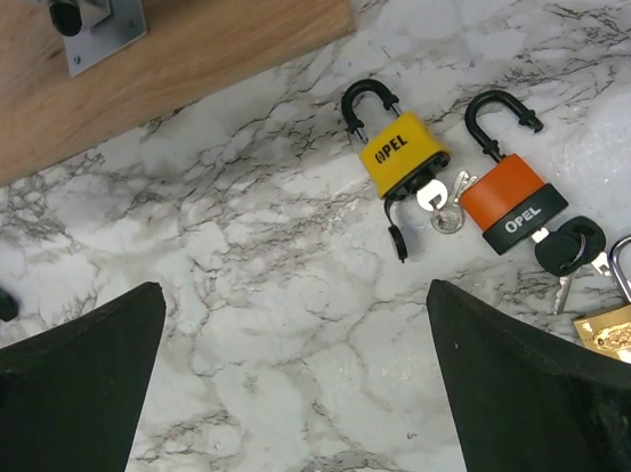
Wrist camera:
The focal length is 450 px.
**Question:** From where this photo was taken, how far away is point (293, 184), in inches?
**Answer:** Around 13.1 inches

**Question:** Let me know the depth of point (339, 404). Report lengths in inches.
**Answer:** Around 12.8 inches

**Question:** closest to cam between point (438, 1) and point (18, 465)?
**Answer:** Point (18, 465)

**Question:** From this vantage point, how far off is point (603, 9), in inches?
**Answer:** Around 9.6 inches

